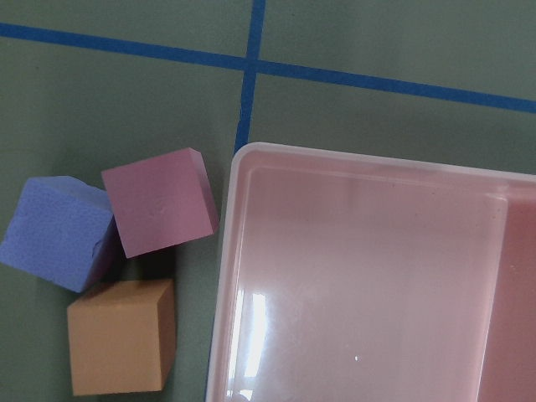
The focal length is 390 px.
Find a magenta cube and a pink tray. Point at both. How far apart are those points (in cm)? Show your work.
Magenta cube: at (161, 194), depth ≈ 24.4 cm
Pink tray: at (378, 275), depth ≈ 32.1 cm
Difference across the image ≈ 17.3 cm
Depth difference = 32.1 − 24.4 = 7.7 cm
Straight-line distance = √(difference across the image² + depth difference²) = √(17.3² + 7.7²) = 18.9 cm
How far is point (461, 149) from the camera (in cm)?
31.8
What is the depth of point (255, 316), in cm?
31.8
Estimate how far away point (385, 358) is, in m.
0.33
